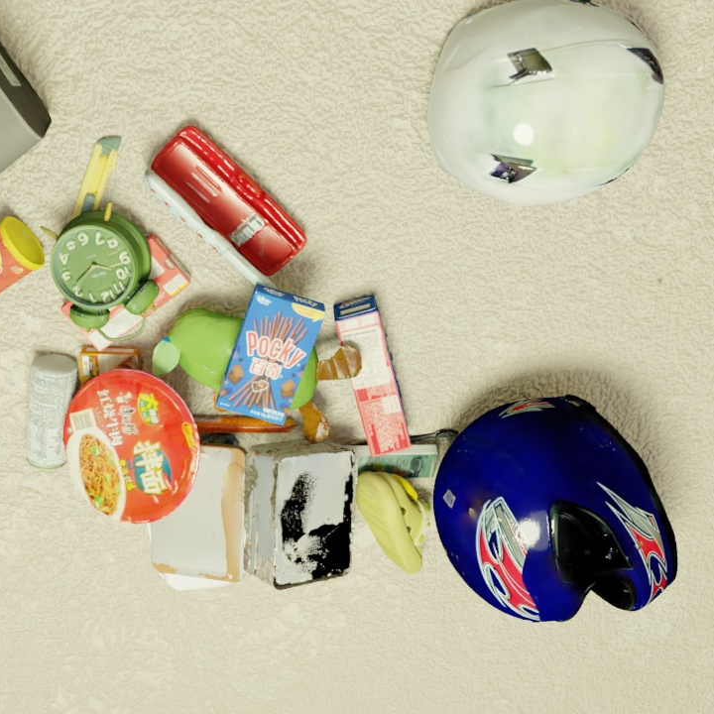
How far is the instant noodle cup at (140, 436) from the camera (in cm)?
113.7
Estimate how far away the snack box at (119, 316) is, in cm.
112.5
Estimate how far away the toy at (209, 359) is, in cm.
113.0
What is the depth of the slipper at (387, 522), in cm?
124.8
